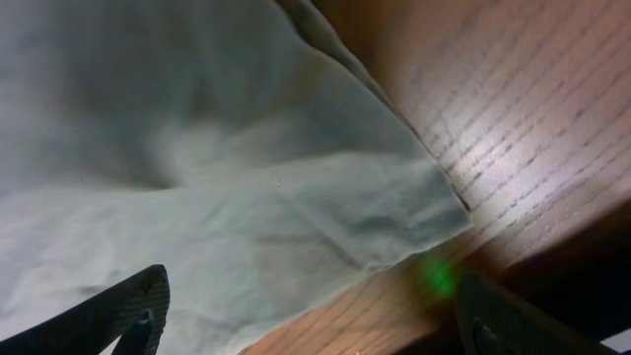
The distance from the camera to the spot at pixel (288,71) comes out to 104mm.
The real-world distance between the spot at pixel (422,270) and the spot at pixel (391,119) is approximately 75mm.
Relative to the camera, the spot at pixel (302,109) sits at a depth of 110mm.
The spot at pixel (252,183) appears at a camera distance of 127mm.
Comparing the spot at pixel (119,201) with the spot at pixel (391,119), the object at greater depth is the spot at pixel (119,201).
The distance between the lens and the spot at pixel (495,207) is 124mm.
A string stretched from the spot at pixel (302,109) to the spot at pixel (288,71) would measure 14mm.
